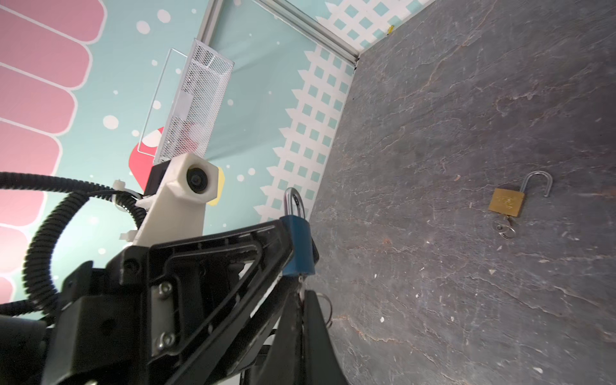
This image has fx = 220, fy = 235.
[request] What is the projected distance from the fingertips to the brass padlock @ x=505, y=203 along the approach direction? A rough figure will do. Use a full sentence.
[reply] The approach depth from the fingertips to the brass padlock @ x=505, y=203 is about 13 cm.
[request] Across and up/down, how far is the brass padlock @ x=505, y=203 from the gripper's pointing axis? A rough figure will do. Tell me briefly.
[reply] It's 22 cm to the right and 3 cm down.
